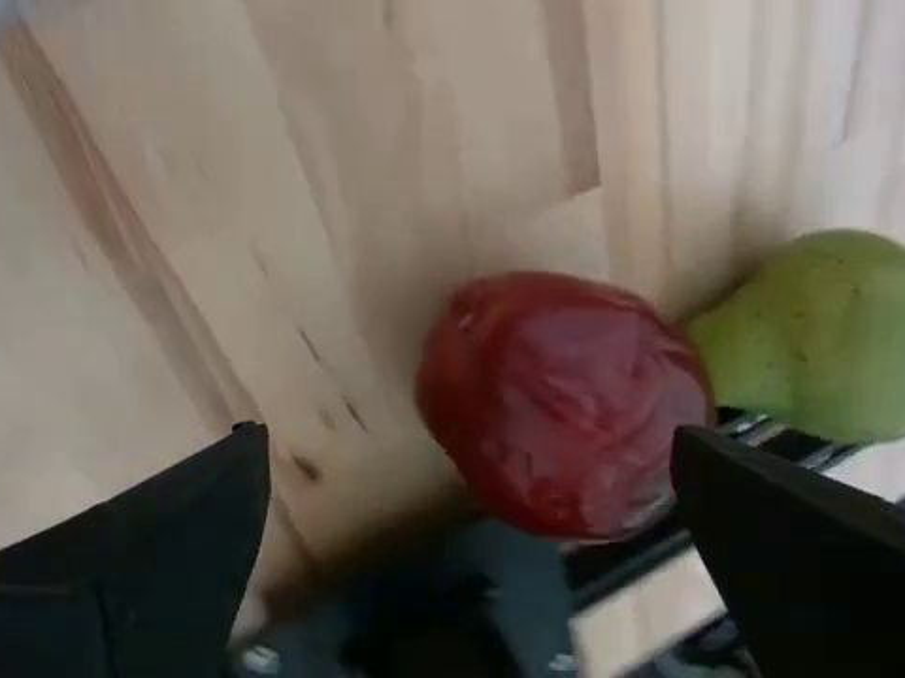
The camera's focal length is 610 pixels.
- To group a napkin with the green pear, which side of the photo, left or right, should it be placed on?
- right
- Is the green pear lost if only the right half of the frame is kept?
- no
